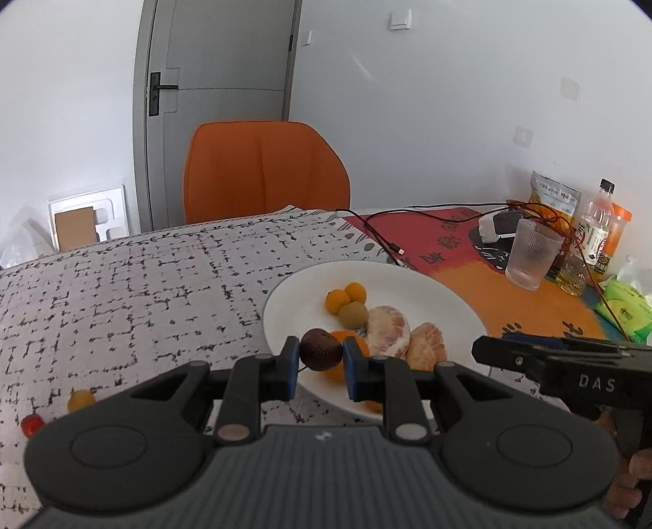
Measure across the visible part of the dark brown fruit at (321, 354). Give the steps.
True span ≈ 2.1 cm
Endpoints: (321, 328), (321, 371)
Span in pixels = 371 - 328 = 43 px
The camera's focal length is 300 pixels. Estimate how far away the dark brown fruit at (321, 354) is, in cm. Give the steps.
Distance = focal length * true span / span in pixels = 300 * 2.1 / 43 = 14.7 cm
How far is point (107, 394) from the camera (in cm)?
18.5
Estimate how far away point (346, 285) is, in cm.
32.5
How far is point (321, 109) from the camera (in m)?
1.333
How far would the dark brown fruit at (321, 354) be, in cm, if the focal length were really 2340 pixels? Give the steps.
Distance = focal length * true span / span in pixels = 2340 * 2.1 / 43 = 114.3 cm
